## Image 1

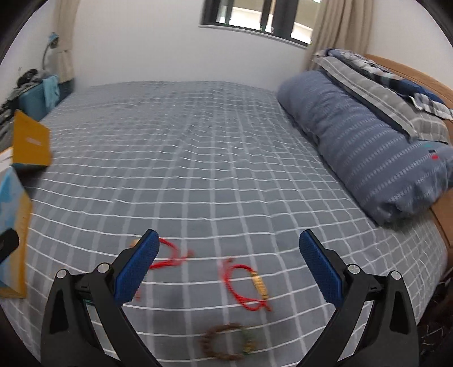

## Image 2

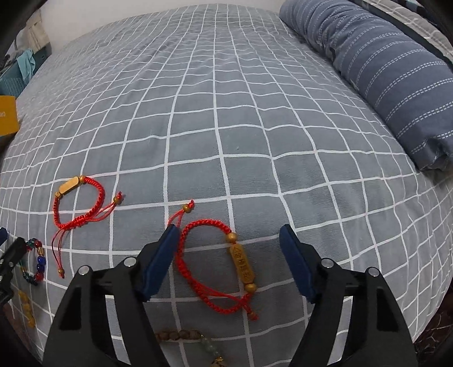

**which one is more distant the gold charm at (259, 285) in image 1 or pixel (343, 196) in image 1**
pixel (343, 196) in image 1

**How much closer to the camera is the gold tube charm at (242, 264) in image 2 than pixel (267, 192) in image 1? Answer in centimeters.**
25.3

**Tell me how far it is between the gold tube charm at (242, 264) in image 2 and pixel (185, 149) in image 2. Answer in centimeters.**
10.9

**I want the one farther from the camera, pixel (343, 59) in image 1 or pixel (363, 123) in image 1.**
pixel (343, 59) in image 1

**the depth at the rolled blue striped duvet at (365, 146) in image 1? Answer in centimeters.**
33.1

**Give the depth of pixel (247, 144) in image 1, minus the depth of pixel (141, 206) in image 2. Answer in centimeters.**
41.1

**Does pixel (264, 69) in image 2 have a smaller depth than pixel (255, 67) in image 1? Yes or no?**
Yes.

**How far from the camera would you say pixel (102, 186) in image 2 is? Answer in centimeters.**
12.9

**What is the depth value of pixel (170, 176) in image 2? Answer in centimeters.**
14.0

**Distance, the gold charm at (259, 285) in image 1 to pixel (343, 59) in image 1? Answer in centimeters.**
88.9

